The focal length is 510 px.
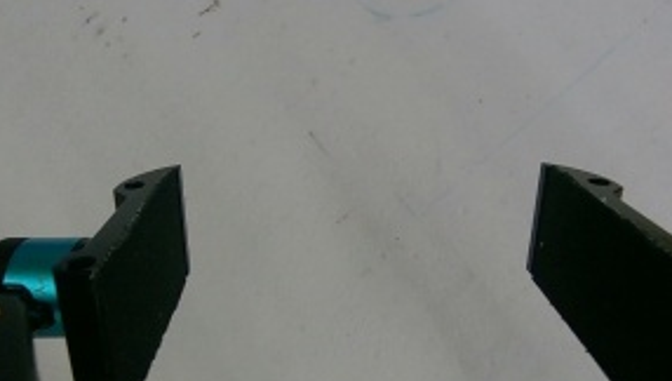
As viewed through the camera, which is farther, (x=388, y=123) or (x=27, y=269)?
(x=388, y=123)

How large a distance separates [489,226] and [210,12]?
7.19 inches

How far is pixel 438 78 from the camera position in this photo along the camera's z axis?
257 mm

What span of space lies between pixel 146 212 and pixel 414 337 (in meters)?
0.183

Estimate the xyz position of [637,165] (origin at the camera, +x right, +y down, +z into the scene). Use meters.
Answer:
(0.140, -0.012, 0.245)

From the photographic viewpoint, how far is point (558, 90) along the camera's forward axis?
25.2cm

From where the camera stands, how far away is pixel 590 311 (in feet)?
0.292

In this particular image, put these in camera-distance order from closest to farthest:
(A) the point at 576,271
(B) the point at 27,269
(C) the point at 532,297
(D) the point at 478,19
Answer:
(B) the point at 27,269, (A) the point at 576,271, (C) the point at 532,297, (D) the point at 478,19

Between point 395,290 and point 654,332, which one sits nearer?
point 654,332

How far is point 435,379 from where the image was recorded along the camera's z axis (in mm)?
238

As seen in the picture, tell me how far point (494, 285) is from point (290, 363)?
0.333ft

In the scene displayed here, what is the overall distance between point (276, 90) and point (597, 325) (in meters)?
0.204

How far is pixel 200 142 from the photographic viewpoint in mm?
262

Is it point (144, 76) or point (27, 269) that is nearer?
point (27, 269)

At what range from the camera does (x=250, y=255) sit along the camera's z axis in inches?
9.91

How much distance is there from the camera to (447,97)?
0.839 ft

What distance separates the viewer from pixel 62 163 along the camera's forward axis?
267mm

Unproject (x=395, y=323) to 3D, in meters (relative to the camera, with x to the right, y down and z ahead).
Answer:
(0.027, 0.061, 0.242)

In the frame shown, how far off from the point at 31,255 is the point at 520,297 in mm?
214

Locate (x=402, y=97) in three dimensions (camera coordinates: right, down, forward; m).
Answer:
(0.033, -0.047, 0.257)

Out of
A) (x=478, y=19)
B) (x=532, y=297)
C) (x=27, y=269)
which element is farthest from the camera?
(x=478, y=19)

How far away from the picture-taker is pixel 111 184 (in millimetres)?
263

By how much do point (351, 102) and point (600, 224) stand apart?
184mm
